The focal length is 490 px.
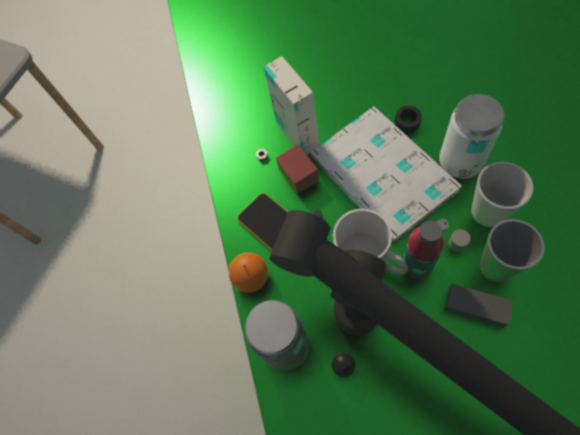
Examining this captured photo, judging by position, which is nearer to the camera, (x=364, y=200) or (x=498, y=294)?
(x=498, y=294)

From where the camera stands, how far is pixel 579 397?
2.304 ft

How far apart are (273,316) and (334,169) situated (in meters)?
0.33

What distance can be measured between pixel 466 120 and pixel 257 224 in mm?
378

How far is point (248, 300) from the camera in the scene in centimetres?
81.6

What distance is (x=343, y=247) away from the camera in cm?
83.2

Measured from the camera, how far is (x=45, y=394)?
1.40 metres

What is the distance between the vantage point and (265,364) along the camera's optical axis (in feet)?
2.53

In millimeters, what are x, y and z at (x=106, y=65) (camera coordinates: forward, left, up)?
(1893, 705, 583)

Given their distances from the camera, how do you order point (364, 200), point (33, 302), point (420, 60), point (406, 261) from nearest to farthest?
point (406, 261), point (364, 200), point (420, 60), point (33, 302)

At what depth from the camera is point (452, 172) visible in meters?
0.85

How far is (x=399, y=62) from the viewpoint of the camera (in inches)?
38.73

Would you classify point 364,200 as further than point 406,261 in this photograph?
Yes

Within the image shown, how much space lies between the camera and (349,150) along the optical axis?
89.2 centimetres

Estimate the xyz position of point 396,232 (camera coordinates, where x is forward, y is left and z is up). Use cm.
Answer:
(81.7, -17.7, -2.5)

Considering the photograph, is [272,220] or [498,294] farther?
[272,220]

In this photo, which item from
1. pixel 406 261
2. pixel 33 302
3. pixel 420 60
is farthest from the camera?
pixel 33 302

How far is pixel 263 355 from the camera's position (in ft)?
2.13

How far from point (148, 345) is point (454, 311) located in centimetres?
96.4

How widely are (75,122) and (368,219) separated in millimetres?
1173

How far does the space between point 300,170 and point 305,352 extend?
30.7 centimetres

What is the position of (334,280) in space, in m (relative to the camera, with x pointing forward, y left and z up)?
(0.554, -0.050, -0.071)

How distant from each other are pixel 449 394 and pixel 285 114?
0.52 metres
